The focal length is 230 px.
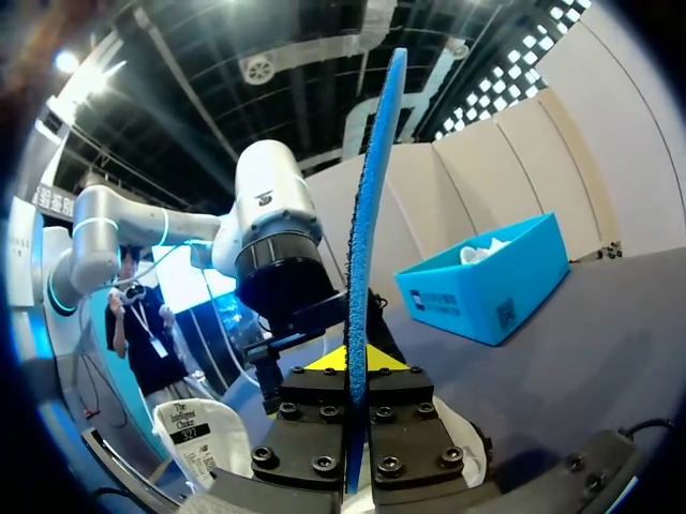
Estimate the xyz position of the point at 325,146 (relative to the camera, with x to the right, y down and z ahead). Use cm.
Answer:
(-90.9, -322.1, 555.4)

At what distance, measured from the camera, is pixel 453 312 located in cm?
38.9

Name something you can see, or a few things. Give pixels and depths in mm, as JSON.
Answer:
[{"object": "blue-edged insole", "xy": [370, 214], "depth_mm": 78}]

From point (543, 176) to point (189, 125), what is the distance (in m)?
5.67

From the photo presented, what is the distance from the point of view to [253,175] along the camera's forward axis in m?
0.25

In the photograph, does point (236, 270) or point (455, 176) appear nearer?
point (236, 270)

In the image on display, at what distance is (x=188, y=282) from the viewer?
54.96 inches

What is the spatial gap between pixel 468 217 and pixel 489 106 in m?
3.53

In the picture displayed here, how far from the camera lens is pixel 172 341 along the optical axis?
1.78 meters

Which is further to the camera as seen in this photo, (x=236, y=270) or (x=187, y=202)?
(x=187, y=202)

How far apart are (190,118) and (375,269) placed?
14.877 ft

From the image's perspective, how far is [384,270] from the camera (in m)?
1.79

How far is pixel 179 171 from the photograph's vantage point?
3732 millimetres

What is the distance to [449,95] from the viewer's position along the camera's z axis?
407.5cm

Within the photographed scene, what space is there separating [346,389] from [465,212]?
232.1 cm

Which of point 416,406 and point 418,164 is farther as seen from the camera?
point 418,164

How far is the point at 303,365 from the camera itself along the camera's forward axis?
0.62 metres

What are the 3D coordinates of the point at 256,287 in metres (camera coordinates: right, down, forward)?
(-0.070, 0.016, 0.143)
